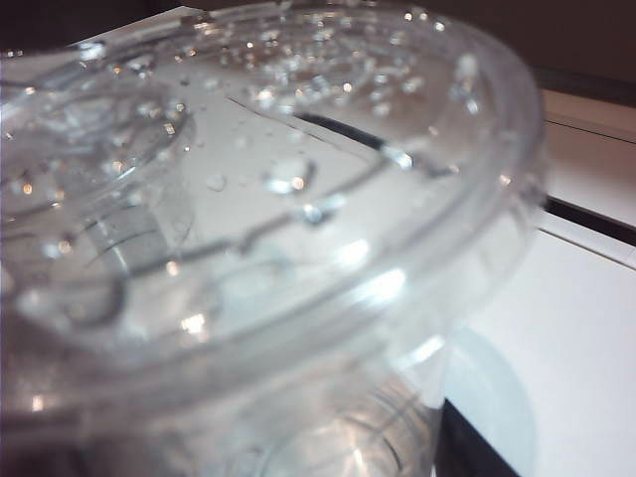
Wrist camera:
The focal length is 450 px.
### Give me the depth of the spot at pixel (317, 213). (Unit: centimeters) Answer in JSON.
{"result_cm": 39.7}

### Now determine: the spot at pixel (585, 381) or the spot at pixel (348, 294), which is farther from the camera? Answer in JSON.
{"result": "spot at pixel (348, 294)"}

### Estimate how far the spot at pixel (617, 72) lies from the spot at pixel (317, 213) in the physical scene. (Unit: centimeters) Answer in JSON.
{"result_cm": 24.0}

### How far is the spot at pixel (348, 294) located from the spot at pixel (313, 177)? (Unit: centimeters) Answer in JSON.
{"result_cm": 15.7}

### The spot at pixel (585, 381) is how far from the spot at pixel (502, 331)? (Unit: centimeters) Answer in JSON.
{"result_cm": 3.5}

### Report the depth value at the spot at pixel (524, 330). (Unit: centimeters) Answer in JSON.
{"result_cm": 19.4}

